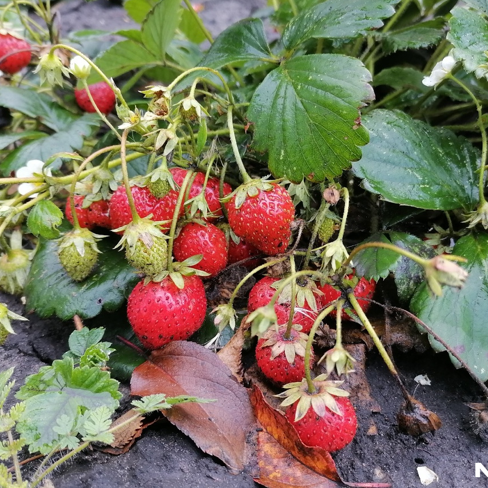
Operator: i need the depth for the fallen leaf at (202, 383)
Measure in mm. Format: JSON
Robot: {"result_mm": 244}
Operator: Camera distance of the ripe red strawberry at (166, 310) in mm? Format: JSON
Robot: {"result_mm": 245}
Operator: To pick up the ripe red strawberry at (166, 310), how wide is it across in mm? Format: JSON
Robot: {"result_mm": 27}
Operator: Set the gripper width for the unripe green strawberry at (78, 253): how wide is it in mm? Format: JSON
Robot: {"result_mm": 14}
Operator: Checking: how far is the unripe green strawberry at (78, 253) from my camera right now in mm? Format: JSON
Robot: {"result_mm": 256}
